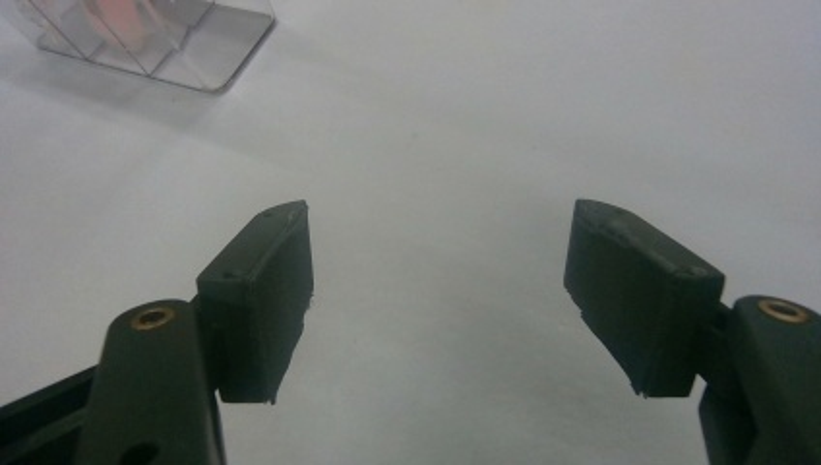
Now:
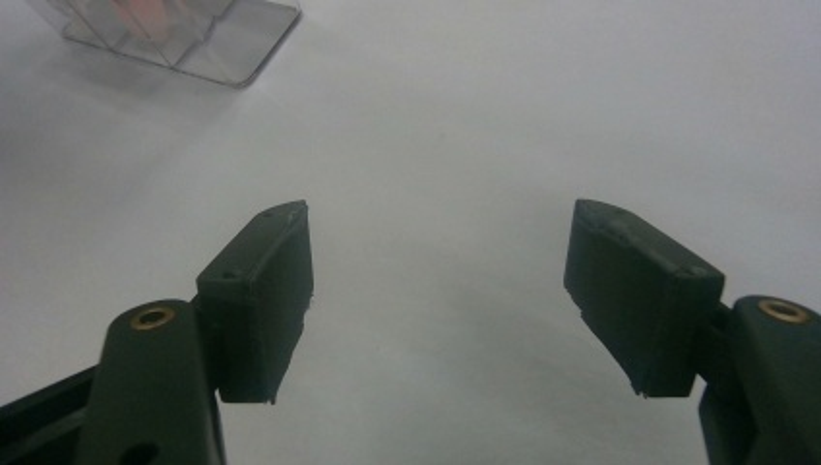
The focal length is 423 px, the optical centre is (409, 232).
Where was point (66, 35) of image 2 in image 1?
[41, 46]
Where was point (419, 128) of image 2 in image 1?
[392, 128]
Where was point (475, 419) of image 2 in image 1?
[450, 401]
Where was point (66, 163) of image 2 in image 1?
[44, 172]
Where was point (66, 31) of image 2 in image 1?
[41, 42]
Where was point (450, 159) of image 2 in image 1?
[422, 157]
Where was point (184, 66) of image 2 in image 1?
[161, 74]
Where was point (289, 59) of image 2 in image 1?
[264, 65]
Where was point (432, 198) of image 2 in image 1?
[406, 194]
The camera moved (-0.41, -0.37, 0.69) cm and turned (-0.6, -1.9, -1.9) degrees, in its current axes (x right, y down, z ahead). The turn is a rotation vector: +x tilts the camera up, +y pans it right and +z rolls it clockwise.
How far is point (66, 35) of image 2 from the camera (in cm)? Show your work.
Match in image 1: (41, 46)
Lens distortion: small
With the camera's turn undone = (41, 46) rotated by (0.6, 1.9, 1.9) degrees = (70, 34)
Shift in x = 70 - 66 = 4 px, too small to triangulate
Estimated depth ~ 22.2 cm
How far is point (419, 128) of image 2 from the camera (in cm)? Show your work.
Match in image 1: (392, 128)
Lens distortion: small
With the camera's turn undone = (392, 128) rotated by (0.6, 1.9, 1.9) degrees = (410, 123)
Shift in x = 410 - 419 = -9 px, too small to triangulate
Estimated depth ~ 17.6 cm
